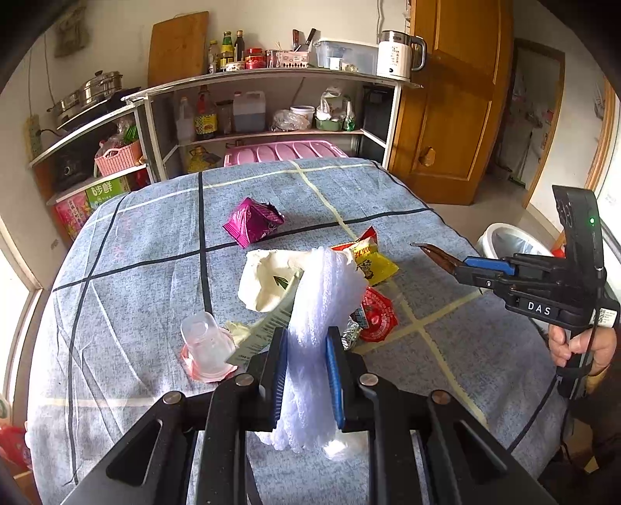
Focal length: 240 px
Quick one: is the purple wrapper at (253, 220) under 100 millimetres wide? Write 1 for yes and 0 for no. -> 1
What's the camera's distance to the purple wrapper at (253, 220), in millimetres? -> roughly 245 millimetres
